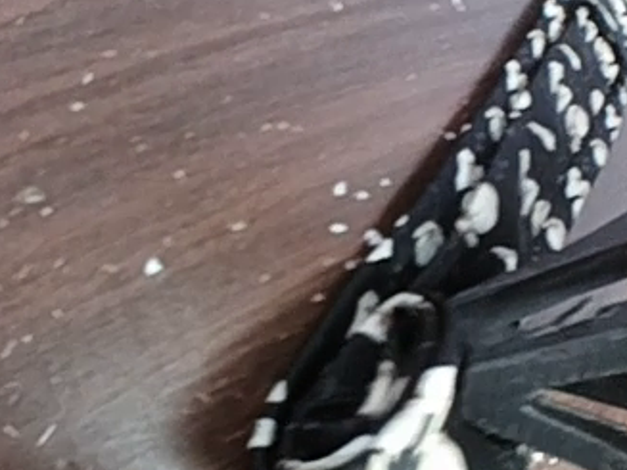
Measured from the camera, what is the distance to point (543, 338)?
127mm

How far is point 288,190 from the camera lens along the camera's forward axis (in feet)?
0.491

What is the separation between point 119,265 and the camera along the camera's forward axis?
4.74 inches

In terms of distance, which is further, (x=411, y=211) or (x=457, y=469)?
(x=411, y=211)

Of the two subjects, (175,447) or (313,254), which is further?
(313,254)

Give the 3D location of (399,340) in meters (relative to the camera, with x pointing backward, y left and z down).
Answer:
(-0.136, -0.018, 0.022)

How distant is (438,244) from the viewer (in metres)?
0.171

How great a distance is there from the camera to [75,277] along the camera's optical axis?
114mm

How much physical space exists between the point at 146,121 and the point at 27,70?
0.027 meters

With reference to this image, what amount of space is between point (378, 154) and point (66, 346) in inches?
3.79

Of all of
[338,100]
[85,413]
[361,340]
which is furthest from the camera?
[338,100]

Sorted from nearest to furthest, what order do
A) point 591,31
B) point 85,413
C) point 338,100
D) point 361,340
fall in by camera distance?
point 85,413 < point 361,340 < point 338,100 < point 591,31

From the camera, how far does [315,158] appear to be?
15.6 cm

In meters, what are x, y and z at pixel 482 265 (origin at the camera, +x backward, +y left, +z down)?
(-0.179, -0.048, 0.008)

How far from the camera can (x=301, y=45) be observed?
0.530 ft

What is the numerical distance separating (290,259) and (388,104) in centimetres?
5.9

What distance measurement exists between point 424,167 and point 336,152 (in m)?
0.033

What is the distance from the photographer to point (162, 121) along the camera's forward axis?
0.132 meters

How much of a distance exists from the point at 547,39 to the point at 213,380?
197 mm

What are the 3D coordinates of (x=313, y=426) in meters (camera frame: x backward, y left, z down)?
(-0.122, 0.000, 0.037)

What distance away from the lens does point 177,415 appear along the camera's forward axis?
121 millimetres
